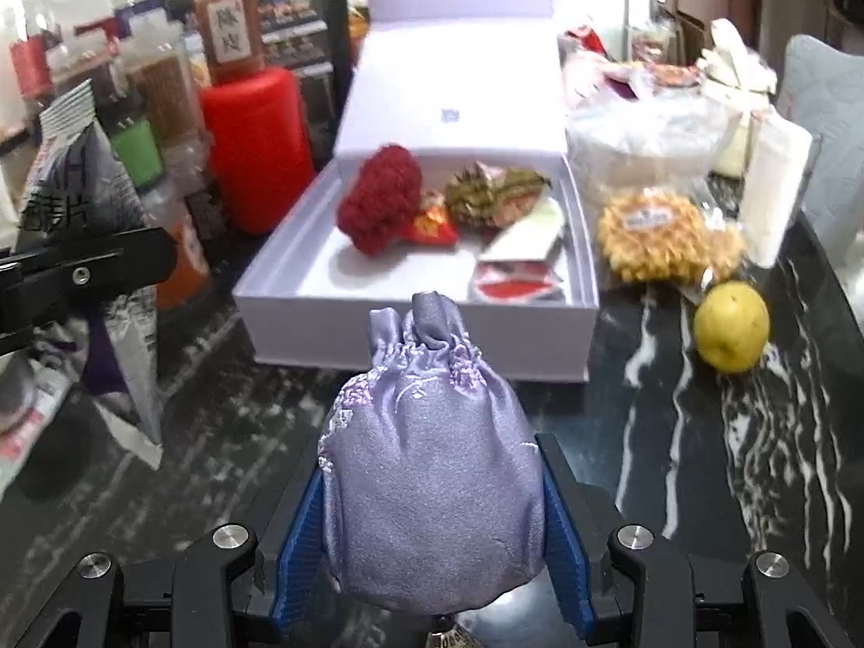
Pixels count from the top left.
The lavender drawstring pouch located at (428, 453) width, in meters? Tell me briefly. Width-wise, the lavender drawstring pouch located at (428, 453) comes in at 0.05 meters.
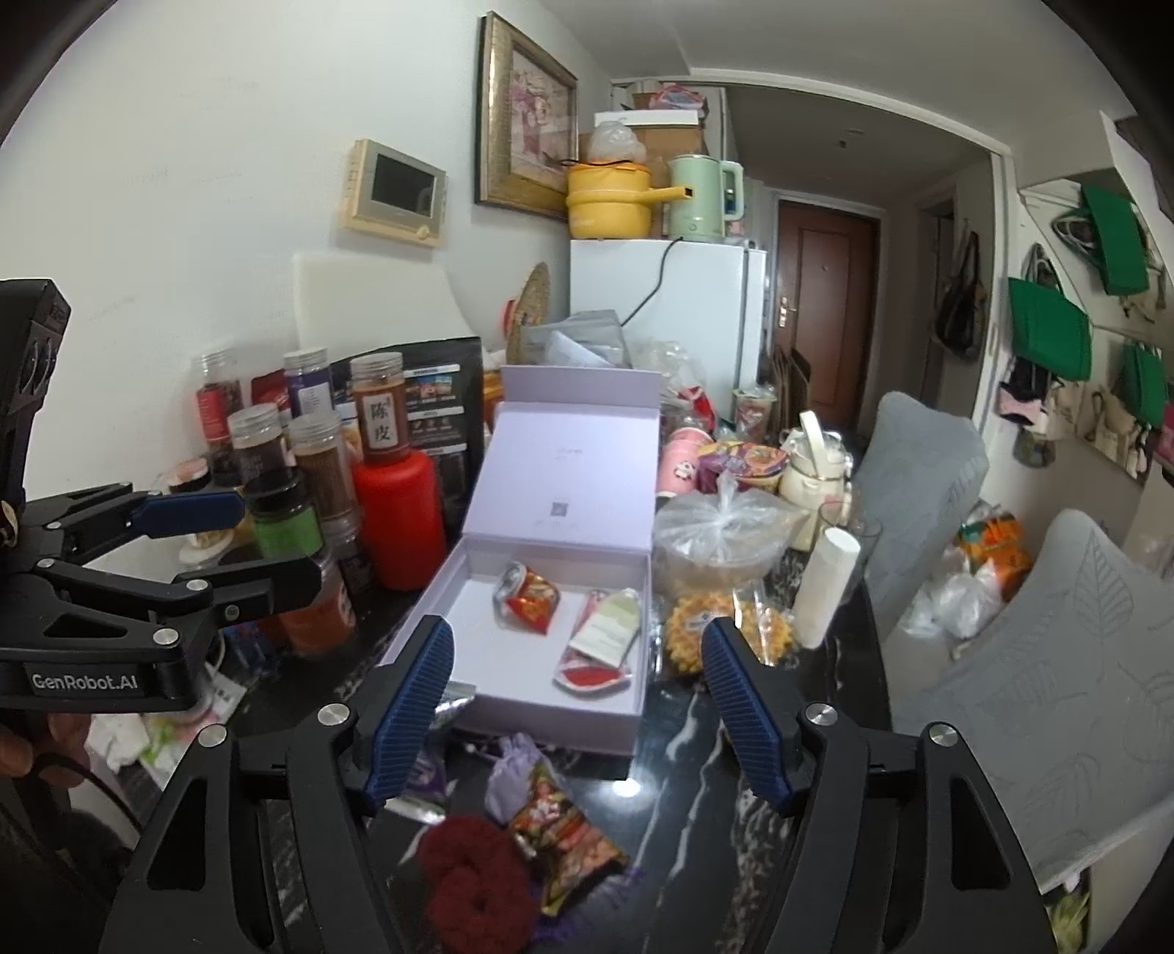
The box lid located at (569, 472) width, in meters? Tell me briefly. Width-wise, the box lid located at (569, 472) comes in at 0.22 meters.
